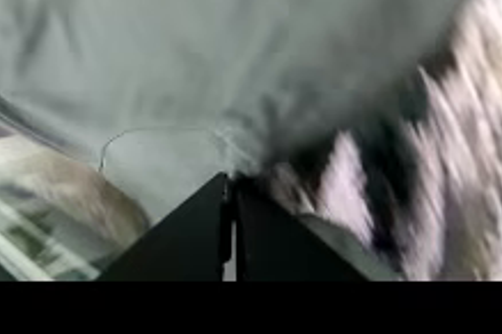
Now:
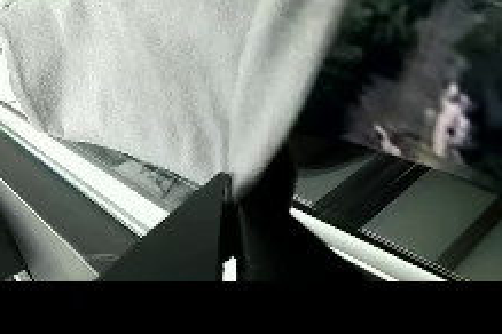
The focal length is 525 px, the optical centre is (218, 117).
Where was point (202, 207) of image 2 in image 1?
on the gripper
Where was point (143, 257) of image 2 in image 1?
on the gripper
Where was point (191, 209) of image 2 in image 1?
on the gripper
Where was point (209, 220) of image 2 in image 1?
on the gripper
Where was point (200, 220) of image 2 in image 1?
on the gripper
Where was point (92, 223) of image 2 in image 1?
out of view
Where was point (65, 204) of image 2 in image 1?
out of view
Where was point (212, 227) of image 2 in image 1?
on the gripper
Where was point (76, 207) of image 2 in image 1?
out of view
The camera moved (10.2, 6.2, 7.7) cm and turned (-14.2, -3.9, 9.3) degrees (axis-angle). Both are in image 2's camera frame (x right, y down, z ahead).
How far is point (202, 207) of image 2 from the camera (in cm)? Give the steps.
Match in image 1: it moves with the camera, so can't triangulate
Estimated depth ≈ 13.5 cm
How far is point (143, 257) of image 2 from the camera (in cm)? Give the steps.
Match in image 1: it moves with the camera, so can't triangulate
Estimated depth ≈ 10.7 cm
